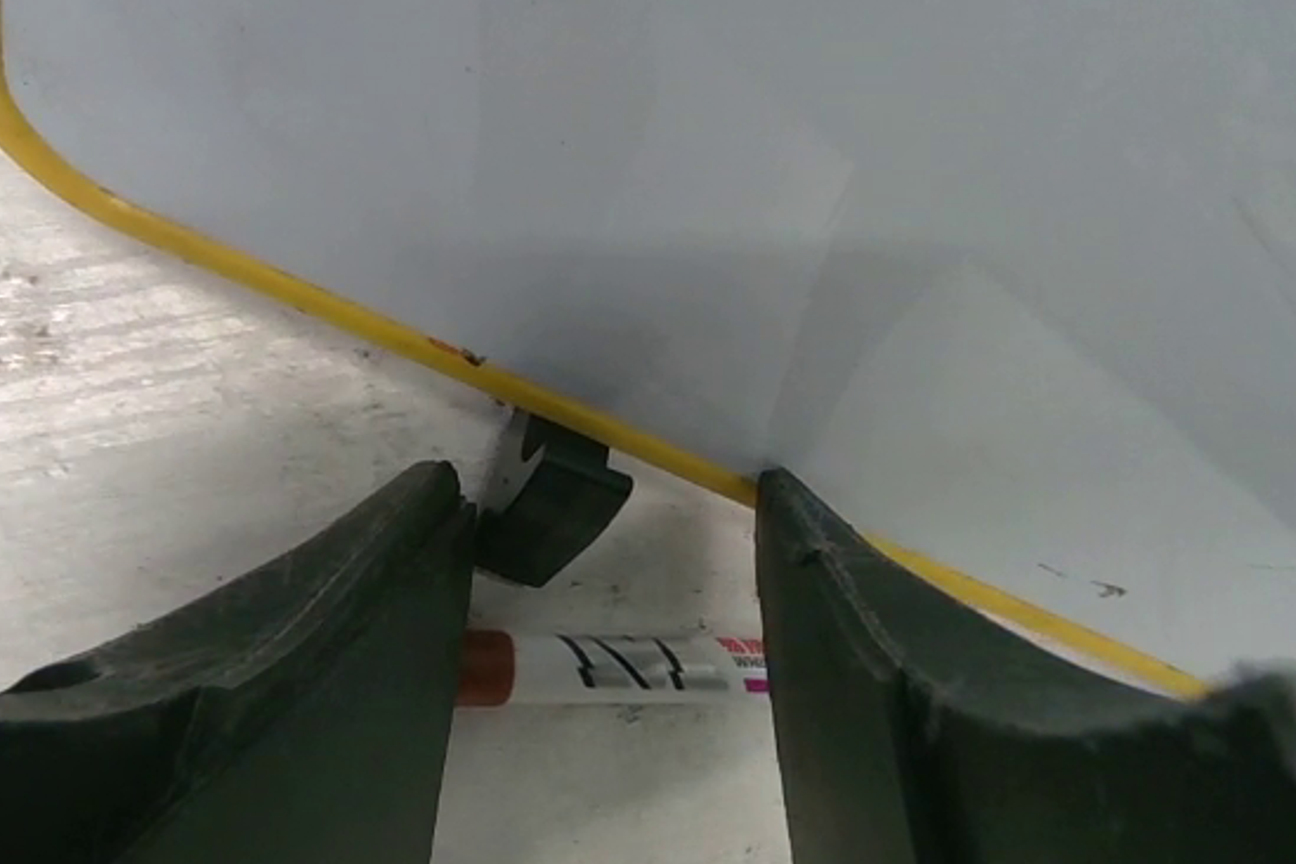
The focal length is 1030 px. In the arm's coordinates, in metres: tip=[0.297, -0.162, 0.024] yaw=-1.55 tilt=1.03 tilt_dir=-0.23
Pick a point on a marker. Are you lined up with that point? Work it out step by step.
Marker: pixel (518, 666)
Where the gripper would land if lowered straight down: (605, 487)
Gap right in the image ≈ -0.010 m
Gap up in the image ≈ -0.027 m
Image right, in the arm's axes = (cos(yaw), sin(yaw)) = (cos(-1.55), sin(-1.55)) = (0.021, -1.000)
Image up, in the arm's axes = (-sin(yaw), cos(yaw)) = (1.000, 0.021)
Move = gap right × image right + gap up × image up = -0.010 × (0.021, -1.000) + (-0.027) × (1.000, 0.021) = (-0.027, 0.009) m
New position = tip + move = (0.297, -0.162) + (-0.027, 0.009) = (0.270, -0.153) m
Distance to move = √((-0.027)² + 0.009²) = 0.028 m
Lined up (within 0.02 m)? 0.028 ≥ 0.02, so no
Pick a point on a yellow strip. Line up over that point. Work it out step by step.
Yellow strip: pixel (185, 241)
Where the gripper would land if lowered straight down: (605, 487)
Gap right in the image ≈ -0.059 m
Gap up in the image ≈ 0.034 m
Image right, in the arm's axes = (cos(yaw), sin(yaw)) = (cos(-1.55), sin(-1.55)) = (0.021, -1.000)
Image up, in the arm's axes = (-sin(yaw), cos(yaw)) = (1.000, 0.021)
Move = gap right × image right + gap up × image up = -0.059 × (0.021, -1.000) + 0.034 × (1.000, 0.021) = (0.033, 0.060) m
New position = tip + move = (0.297, -0.162) + (0.033, 0.060) = (0.330, -0.102) m
Distance to move = √(0.033² + 0.060²) = 0.068 m
Lined up to begin with (within 0.02 m)? 0.068 ≥ 0.02, so no
